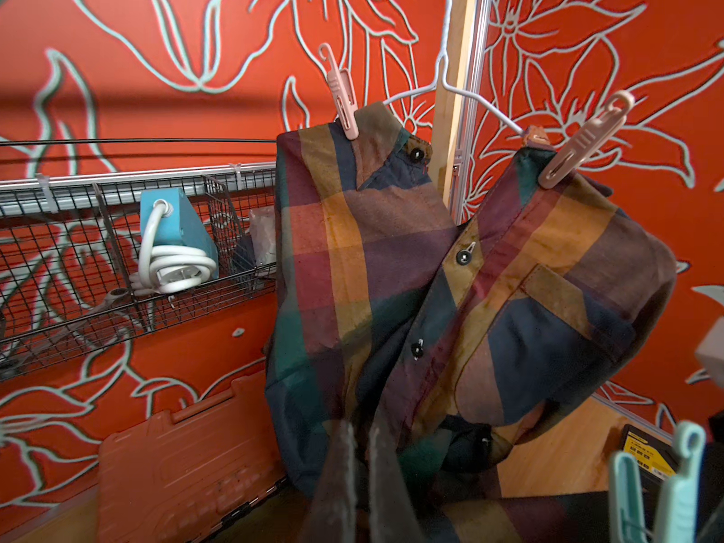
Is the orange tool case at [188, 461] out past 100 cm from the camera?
No.
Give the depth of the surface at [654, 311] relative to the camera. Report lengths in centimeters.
19.9
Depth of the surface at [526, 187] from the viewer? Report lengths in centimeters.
23.4
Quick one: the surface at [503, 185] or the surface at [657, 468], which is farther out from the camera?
surface at [657, 468]
